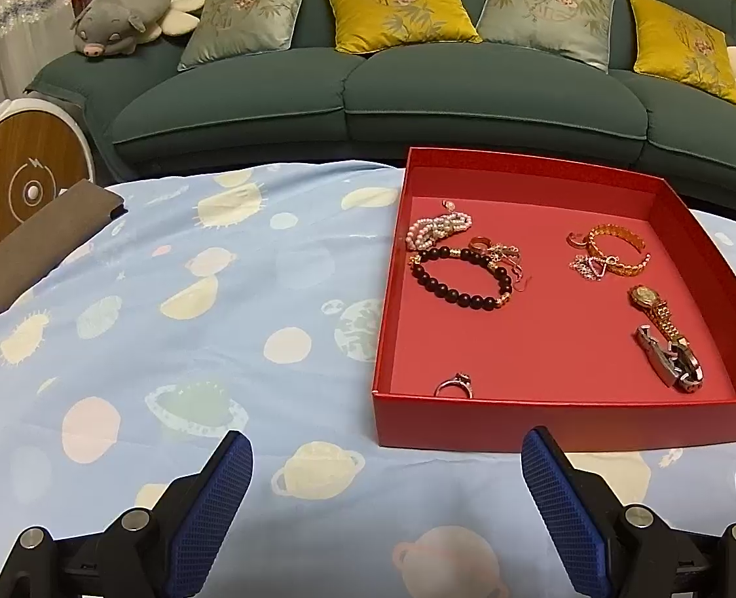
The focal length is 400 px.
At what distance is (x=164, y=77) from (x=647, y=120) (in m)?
1.409

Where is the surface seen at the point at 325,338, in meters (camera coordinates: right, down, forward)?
(-0.026, 0.024, 0.248)

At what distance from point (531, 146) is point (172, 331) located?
0.825m

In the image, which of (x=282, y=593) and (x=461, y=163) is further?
(x=461, y=163)

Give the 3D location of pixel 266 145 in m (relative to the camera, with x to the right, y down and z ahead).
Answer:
(-0.255, -0.383, 0.941)

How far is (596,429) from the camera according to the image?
160 mm

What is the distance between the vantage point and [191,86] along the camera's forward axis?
92.4 cm

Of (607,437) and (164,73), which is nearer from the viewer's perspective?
(607,437)

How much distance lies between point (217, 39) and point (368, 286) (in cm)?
125.3

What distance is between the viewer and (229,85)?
891 mm

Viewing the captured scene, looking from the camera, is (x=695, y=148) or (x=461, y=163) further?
(x=695, y=148)

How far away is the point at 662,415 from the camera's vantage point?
0.479ft

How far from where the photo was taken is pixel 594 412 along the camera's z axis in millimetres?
151

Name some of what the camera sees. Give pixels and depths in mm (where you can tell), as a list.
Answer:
- pearl bracelet (439, 228)
- gold watch (657, 308): 229 mm
- ring (457, 381)
- green sofa (452, 92): 783 mm
- dark bead bracelet (459, 280)
- shallow red tray (570, 424): 158 mm

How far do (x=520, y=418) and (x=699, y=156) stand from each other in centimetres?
96.8

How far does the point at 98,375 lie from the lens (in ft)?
0.768

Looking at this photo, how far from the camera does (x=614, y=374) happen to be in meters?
0.206

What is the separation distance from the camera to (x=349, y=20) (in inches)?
39.38
